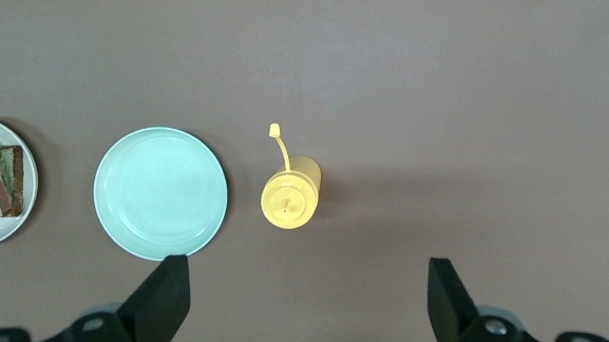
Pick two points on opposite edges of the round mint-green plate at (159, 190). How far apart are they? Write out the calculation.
Physical size ≈ 19.5 cm
Edge pixels: (94, 193), (226, 193)
Size in pixels = 226 - 94 = 132 px
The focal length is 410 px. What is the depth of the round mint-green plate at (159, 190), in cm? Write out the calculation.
Depth = focal length × physical size / size in pixels = 410 × 19.5 / 132 = 60.6 cm
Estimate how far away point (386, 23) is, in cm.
60.6
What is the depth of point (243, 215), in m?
0.62
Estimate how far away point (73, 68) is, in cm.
61.6
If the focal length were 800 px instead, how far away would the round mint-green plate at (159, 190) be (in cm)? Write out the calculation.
Depth = focal length × physical size / size in pixels = 800 × 19.5 / 132 = 118.2 cm
